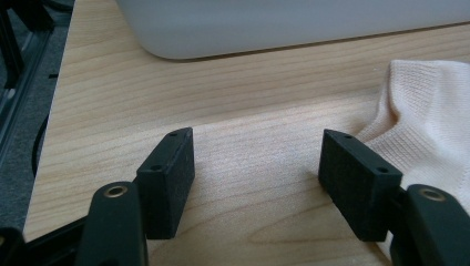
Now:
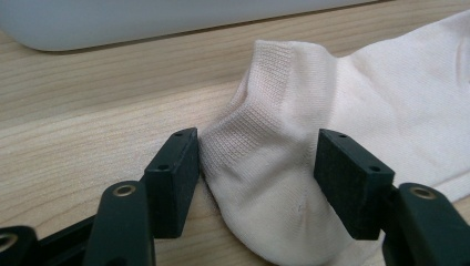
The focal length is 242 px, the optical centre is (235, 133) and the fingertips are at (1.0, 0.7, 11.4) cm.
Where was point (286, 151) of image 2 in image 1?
[439, 174]
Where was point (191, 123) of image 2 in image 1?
[318, 138]
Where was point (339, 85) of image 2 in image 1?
out of view
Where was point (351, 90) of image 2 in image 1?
out of view
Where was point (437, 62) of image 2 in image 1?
out of view
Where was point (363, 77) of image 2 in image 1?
out of view
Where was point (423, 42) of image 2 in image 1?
out of view
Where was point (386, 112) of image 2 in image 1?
out of view
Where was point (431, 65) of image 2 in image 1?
out of view
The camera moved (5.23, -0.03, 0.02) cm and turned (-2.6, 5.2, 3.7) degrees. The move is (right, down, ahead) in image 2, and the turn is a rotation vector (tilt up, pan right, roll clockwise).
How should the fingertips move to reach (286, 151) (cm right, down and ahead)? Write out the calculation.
Match in image 1: (439, 174)
Lens distortion: small
Without the rotation = (439, 174) rotated by (2.6, -5.2, -3.7) degrees = (405, 149)
Disparity in x = 405 - 286 = 119 px
Pixels from centre = 405 - 235 = 170 px
Depth = (focal length * move right - pixels from centre * move ahead) / disparity = (242 * 5.23 - 170 * 0.02) / 119 = (1265.66 - 3.4) / 119 = 1262.26 / 119 = 10.6 cm
Right of the camera = (x - centre x) * depth / focal length = (286 - 235) * 10.6 / 242 = 2.2 cm
Down from the camera = (y - centre y) * depth / focal length = (151 - 133) * 10.6 / 242 = 0.8 cm
Offset = (right, down, depth) - fingertips = (2.2, 0.8, 10.6) - (1.0, 0.7, 11.4) = (1.2, 0.1, -0.8) cm
If I closed now, would that point be between the fingertips? yes
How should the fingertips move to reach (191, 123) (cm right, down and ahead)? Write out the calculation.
Match in image 1: (318, 138)
Lens distortion: small
Without the rotation = (318, 138) rotated by (2.6, -5.2, -3.7) degrees = (294, 122)
Disparity in x = 294 - 191 = 103 px
Pixels from centre = 294 - 235 = 59 px
Depth = (focal length * move right - pixels from centre * move ahead) / disparity = (242 * 5.23 - 59 * 0.02) / 103 = (1265.66 - 1.18) / 103 = 1264.48 / 103 = 12.3 cm
Right of the camera = (x - centre x) * depth / focal length = (191 - 235) * 12.3 / 242 = -2.2 cm
Down from the camera = (y - centre y) * depth / focal length = (123 - 133) * 12.3 / 242 = -0.5 cm
Offset = (right, down, depth) - fingertips = (-2.2, -0.5, 12.3) - (1.0, 0.7, 11.4) = (-3.2, -1.2, 0.9) cm
If I closed now, would that point be between the fingertips? maybe
